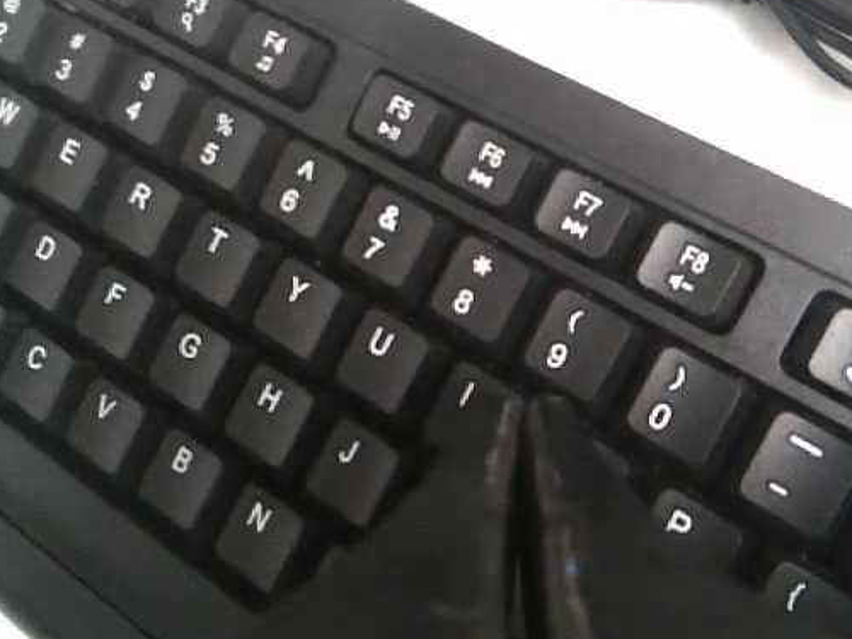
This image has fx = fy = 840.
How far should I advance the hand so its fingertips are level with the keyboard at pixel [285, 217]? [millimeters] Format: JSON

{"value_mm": 45}

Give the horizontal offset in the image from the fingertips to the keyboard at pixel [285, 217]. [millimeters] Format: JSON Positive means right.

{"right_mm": -42}

